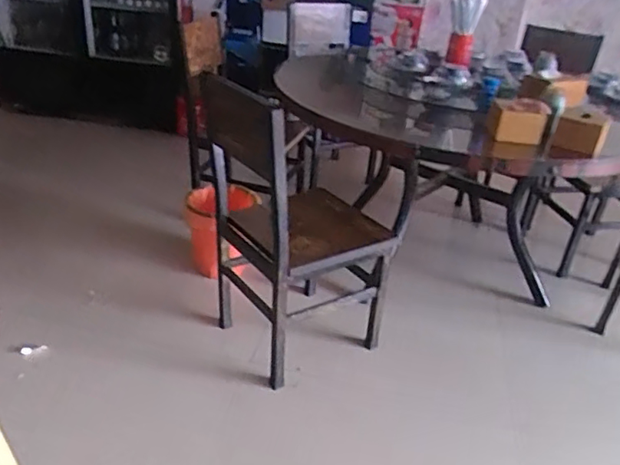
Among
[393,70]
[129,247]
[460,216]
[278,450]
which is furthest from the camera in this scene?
[460,216]

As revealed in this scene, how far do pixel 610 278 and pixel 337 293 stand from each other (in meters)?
1.176

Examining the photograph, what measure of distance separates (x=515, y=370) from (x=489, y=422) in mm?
196

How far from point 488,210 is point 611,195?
18.24 inches

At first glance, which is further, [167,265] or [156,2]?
[156,2]

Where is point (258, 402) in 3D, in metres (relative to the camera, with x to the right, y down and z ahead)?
(-0.145, 0.476, 1.579)

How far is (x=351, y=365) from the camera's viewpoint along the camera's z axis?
1.688 metres

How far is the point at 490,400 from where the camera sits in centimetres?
160.2

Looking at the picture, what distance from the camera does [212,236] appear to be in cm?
193.0

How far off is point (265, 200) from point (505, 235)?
3.439 ft

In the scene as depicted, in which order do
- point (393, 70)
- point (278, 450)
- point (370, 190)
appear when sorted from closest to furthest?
point (278, 450) < point (393, 70) < point (370, 190)

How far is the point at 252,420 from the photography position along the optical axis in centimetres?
154.2

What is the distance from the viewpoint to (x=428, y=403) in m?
1.584

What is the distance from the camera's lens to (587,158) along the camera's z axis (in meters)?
1.499

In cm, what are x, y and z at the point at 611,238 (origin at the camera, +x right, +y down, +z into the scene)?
(116.9, 2.2, 221.1)

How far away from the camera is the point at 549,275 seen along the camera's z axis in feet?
7.181

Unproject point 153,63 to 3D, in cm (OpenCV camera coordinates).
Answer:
(-76.8, -82.8, 275.3)

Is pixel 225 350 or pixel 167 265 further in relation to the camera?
pixel 167 265

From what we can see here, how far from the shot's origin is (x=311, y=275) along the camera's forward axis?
144.9 centimetres

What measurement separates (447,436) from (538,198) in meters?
1.181

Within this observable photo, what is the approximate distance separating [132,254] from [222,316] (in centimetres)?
62.7

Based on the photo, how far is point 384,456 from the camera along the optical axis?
4.860ft

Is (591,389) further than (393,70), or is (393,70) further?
(393,70)
